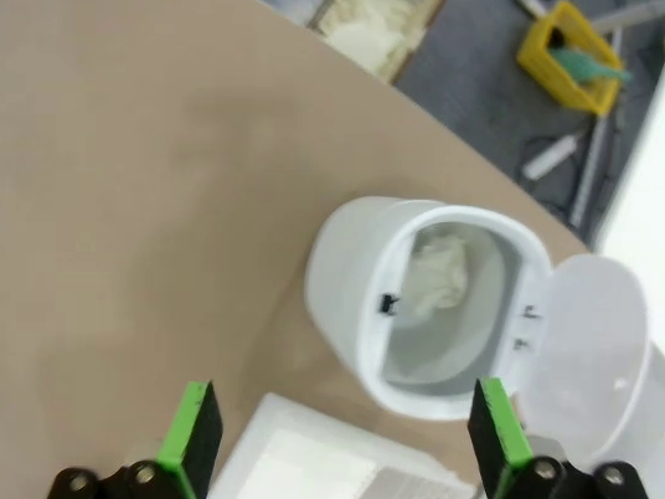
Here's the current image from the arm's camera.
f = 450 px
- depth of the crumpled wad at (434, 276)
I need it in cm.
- 35.3 cm
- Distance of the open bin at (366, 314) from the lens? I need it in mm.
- 241 mm
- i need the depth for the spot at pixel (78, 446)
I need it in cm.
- 33.4 cm
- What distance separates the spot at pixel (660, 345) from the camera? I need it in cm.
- 52.7 cm
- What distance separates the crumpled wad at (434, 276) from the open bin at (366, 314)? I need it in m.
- 0.129 m
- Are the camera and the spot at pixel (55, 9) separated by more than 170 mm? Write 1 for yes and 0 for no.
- 1
